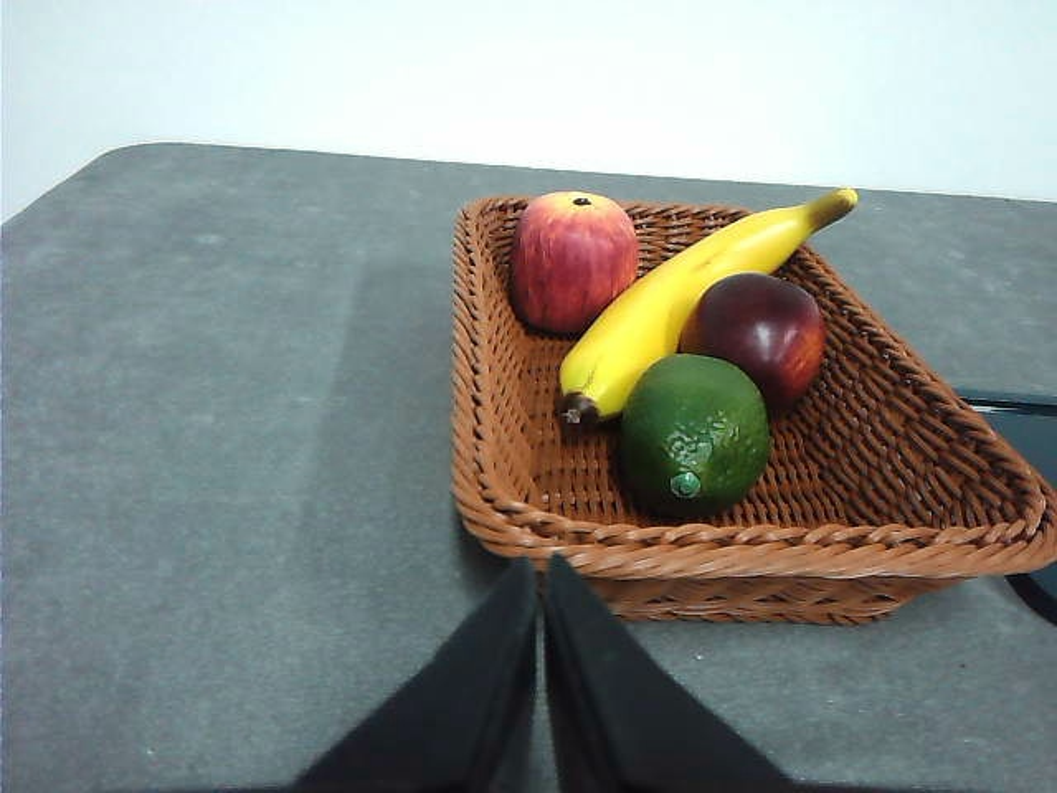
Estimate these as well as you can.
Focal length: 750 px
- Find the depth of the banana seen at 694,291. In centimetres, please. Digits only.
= 37.2
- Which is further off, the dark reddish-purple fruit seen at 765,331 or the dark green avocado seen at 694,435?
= dark reddish-purple fruit
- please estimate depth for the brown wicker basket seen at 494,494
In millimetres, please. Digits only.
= 217
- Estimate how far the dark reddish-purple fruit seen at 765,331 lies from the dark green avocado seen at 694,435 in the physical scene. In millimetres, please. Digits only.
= 84
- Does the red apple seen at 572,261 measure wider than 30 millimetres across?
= yes
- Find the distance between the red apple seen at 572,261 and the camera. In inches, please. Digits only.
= 14.7
